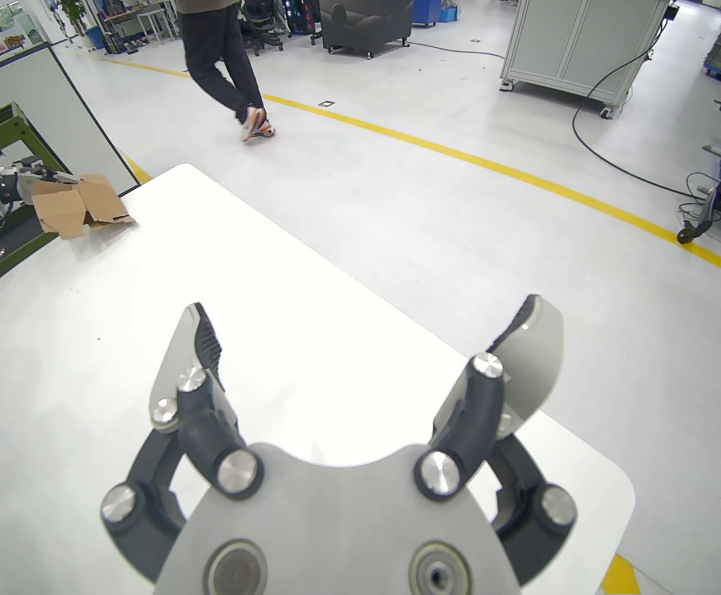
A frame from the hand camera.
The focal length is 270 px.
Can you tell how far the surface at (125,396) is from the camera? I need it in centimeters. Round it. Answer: 34
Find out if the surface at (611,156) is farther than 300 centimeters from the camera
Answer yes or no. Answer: no
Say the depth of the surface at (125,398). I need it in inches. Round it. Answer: 13
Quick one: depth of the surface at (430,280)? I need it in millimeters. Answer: 1142
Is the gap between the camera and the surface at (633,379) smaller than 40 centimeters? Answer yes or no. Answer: no
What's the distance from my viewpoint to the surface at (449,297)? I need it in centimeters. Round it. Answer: 109
